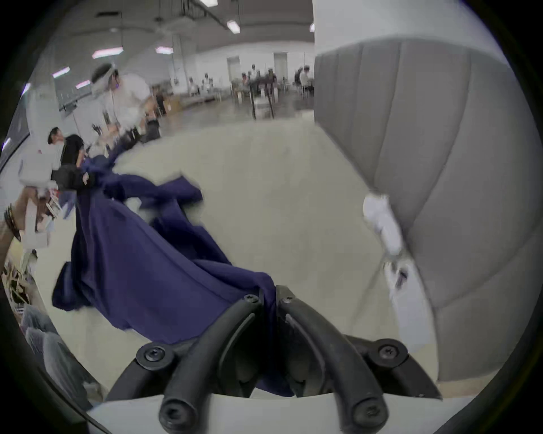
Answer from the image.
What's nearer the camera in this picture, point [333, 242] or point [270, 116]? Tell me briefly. Depth-wise, of point [333, 242] and point [270, 116], the nearer is point [333, 242].
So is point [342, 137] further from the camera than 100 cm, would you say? Nope.
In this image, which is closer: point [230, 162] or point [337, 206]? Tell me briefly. Comparing point [230, 162] with point [337, 206], the nearer to the camera is point [337, 206].
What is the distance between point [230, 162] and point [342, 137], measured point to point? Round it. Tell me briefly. In the real scene, point [230, 162] and point [342, 137] are separated by 39 cm, point to point.
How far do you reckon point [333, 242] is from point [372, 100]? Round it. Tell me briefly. Measured in 3D, the distance from point [333, 242] to point [372, 100] is 34 cm.
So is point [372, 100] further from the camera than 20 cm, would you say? Yep.
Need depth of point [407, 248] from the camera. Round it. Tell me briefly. In this image, the depth of point [407, 248] is roughly 24 cm.
